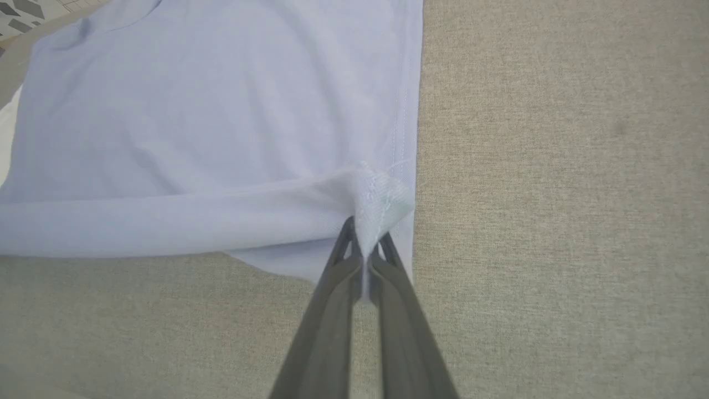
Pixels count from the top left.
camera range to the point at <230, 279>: 200 mm.
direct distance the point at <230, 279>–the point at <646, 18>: 364 mm.
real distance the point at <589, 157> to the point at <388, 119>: 130 mm.
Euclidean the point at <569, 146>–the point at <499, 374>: 146 mm.
